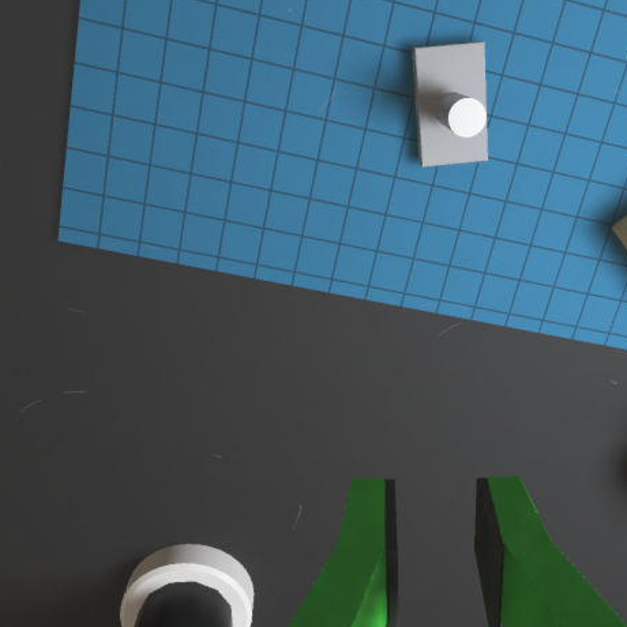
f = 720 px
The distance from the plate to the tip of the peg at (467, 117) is 4.3 centimetres.
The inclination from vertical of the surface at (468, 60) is 90 deg.
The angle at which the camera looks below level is 69 deg.
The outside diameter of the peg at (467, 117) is 1.9 centimetres.
